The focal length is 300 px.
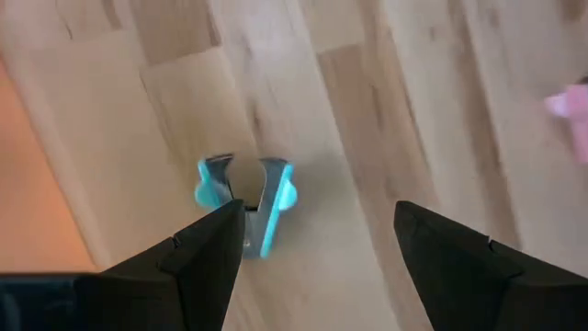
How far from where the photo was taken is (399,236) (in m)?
0.105

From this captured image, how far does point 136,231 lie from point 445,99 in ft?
0.605

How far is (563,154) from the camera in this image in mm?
180

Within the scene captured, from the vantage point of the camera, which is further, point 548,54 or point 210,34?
point 548,54

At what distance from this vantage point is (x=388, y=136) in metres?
0.167

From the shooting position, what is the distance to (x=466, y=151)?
0.173 m

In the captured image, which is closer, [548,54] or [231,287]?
[231,287]

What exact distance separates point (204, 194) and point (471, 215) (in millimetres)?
153

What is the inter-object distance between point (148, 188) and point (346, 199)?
0.107 meters

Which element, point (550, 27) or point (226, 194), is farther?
point (550, 27)

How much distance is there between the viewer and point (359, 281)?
0.564 feet

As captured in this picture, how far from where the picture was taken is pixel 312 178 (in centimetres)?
16.4

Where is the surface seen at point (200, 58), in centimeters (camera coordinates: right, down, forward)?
(-4.9, -5.7, 15.3)

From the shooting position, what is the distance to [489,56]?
17.0 cm

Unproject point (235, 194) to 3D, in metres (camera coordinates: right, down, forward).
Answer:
(-0.032, 0.014, 0.160)

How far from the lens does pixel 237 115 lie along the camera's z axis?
15.7 cm

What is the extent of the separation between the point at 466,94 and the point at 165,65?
0.545 ft

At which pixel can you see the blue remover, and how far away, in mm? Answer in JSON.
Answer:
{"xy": [270, 208], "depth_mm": 146}
